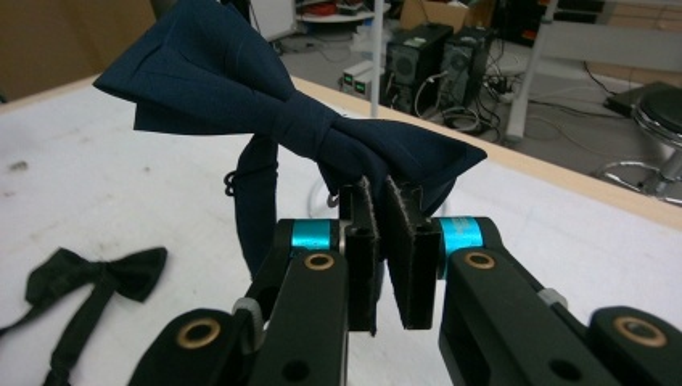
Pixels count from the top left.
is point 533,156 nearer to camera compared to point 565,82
Yes
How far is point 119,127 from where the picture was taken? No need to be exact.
0.47 meters
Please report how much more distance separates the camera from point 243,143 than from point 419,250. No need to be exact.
0.35 meters
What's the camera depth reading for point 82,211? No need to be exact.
0.35 meters
